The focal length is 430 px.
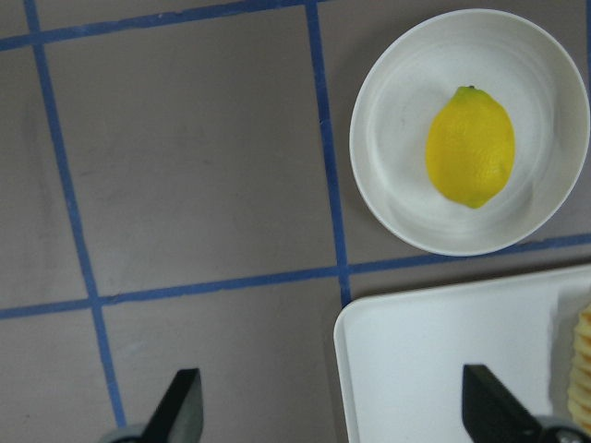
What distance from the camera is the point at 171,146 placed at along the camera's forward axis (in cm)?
38.0

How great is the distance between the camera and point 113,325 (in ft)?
1.350

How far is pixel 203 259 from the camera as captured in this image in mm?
399

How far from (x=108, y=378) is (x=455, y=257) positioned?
0.355 meters

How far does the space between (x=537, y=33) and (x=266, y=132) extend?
9.14 inches

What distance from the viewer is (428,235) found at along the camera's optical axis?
1.241 ft

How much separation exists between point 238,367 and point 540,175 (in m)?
0.329

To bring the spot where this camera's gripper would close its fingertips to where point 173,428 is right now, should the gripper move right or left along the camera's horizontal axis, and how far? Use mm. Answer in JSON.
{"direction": "left", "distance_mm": 45}

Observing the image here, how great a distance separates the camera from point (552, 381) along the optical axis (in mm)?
416

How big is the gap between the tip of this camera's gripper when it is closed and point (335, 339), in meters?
0.251

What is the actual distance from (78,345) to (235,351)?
15.1cm

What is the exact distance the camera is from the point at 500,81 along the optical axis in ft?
1.196

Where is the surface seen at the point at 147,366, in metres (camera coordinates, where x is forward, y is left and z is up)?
(0.419, 0.147, -0.142)

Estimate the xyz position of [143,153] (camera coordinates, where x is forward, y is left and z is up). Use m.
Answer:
(0.381, 0.137, 0.060)

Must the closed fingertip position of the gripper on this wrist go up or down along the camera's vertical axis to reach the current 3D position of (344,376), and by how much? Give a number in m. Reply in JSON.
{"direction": "down", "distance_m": 0.091}

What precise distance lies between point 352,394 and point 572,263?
0.792ft

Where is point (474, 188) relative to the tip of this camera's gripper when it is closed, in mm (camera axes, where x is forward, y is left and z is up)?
(163, -121, 82)

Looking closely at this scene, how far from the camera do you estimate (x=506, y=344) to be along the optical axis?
0.409 meters

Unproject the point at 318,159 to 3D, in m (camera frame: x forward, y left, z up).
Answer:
(0.382, -0.018, 0.055)

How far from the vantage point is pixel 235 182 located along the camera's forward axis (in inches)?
15.18

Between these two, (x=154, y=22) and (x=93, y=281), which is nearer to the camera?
(x=154, y=22)

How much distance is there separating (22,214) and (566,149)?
48.3 cm

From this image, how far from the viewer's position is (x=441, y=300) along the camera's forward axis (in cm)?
40.2

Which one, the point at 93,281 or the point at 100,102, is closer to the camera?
the point at 100,102
